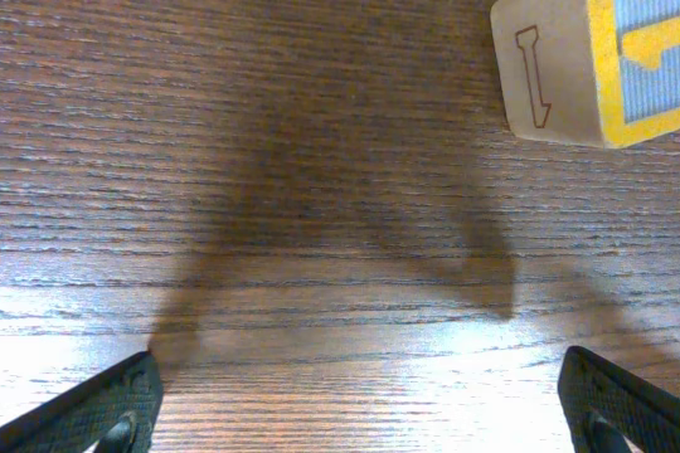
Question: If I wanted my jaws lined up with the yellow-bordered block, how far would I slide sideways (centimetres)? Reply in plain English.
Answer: From here, 4.2 centimetres right.

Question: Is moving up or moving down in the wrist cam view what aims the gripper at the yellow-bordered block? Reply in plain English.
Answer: That's a move up.

